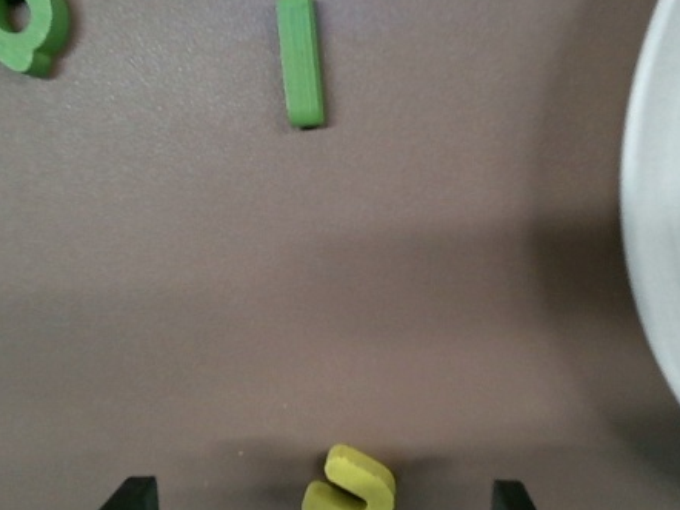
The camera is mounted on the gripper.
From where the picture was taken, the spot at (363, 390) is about 171 millimetres away.
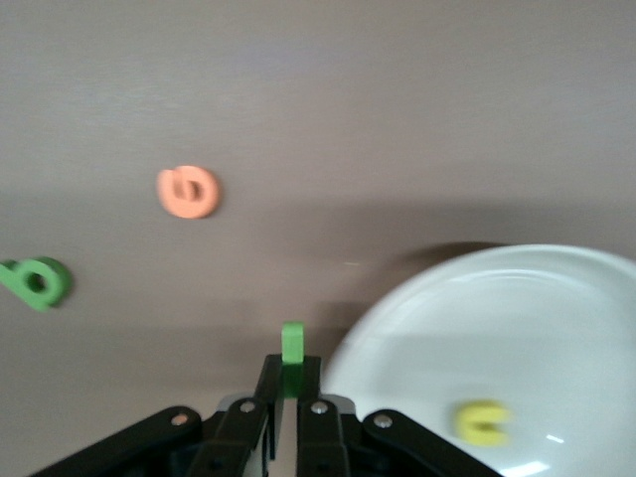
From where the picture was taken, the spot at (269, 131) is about 184 millimetres away.
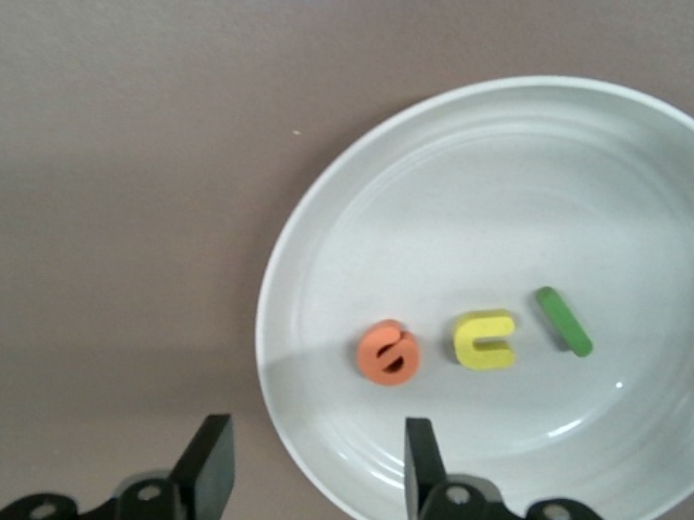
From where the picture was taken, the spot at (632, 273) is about 216 millimetres away.
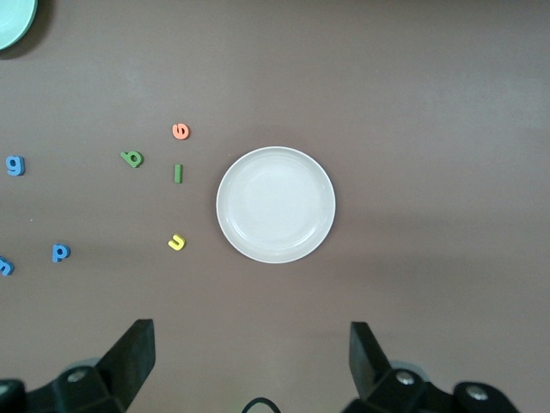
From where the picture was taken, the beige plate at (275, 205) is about 576 millimetres away.
